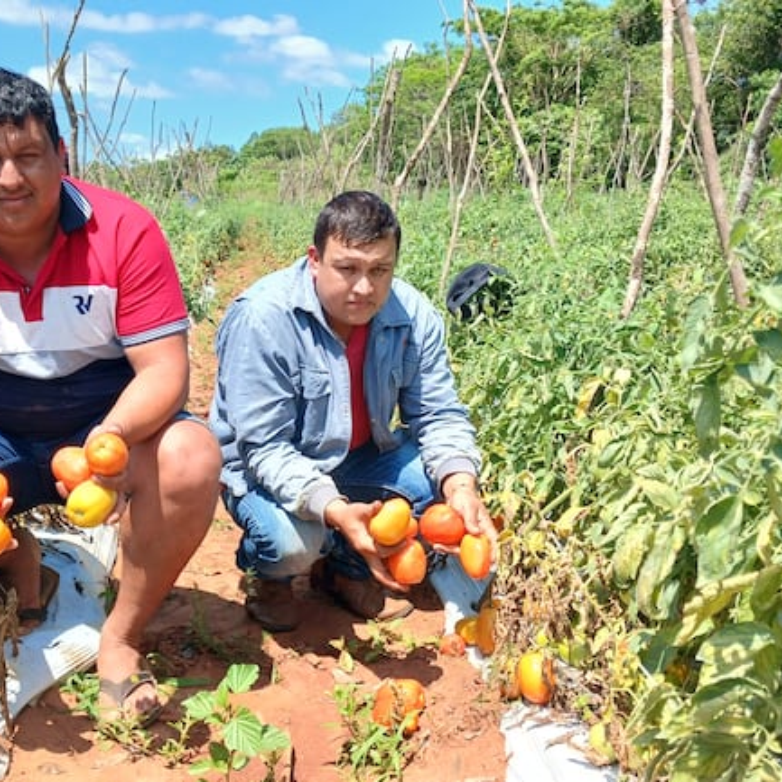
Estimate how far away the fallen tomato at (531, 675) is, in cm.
196.1
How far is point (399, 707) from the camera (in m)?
2.018
